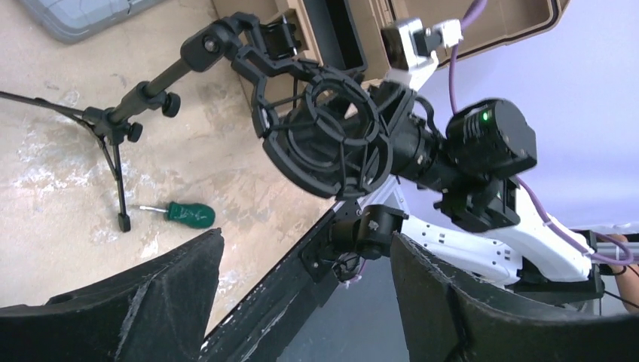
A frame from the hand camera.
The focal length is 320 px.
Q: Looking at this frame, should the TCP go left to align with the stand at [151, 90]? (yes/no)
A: Yes
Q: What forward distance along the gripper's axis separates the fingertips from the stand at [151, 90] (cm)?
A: About 14.2 cm.
